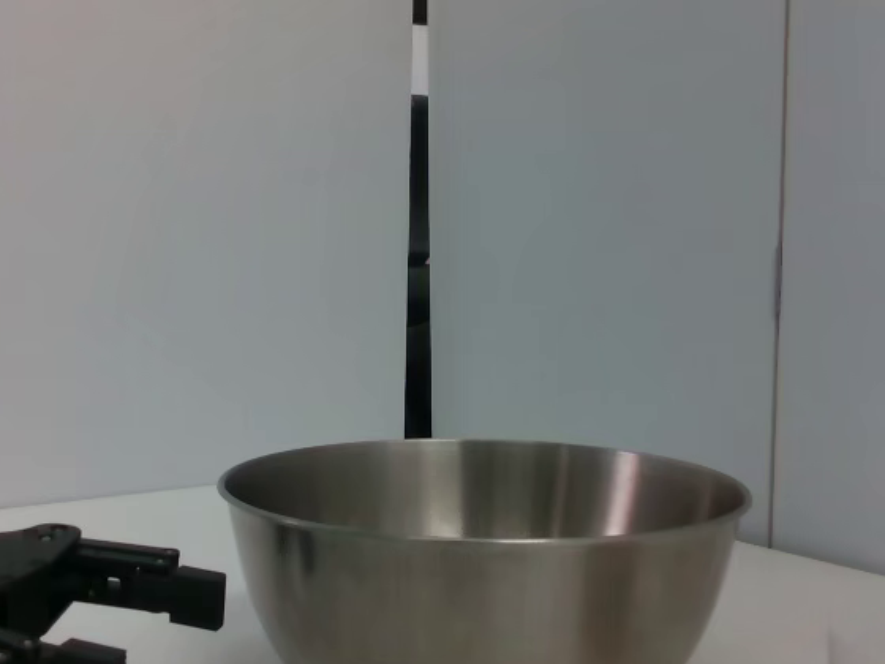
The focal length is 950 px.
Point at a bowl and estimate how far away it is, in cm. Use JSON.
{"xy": [482, 592], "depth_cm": 30.7}
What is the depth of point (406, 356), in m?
1.00
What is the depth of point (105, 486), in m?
0.84
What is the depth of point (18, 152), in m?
0.77
